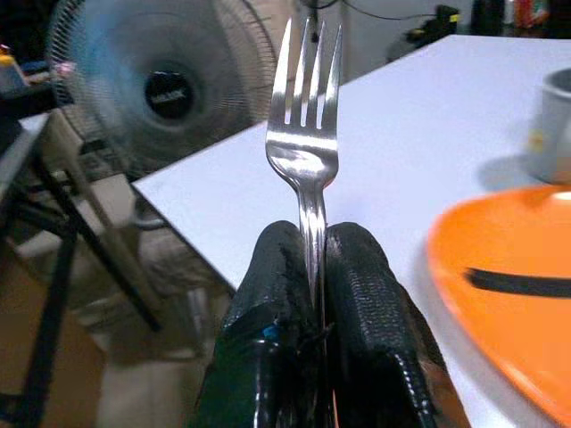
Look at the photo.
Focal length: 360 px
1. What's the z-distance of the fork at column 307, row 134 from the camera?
0.12m
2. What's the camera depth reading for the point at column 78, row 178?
0.95m
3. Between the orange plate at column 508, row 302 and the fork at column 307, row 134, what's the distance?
0.18m
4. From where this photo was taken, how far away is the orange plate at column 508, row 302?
0.22m
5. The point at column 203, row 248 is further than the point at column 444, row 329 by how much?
0.10m
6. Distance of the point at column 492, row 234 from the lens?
0.26m
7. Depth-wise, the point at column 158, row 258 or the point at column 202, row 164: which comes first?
the point at column 202, row 164
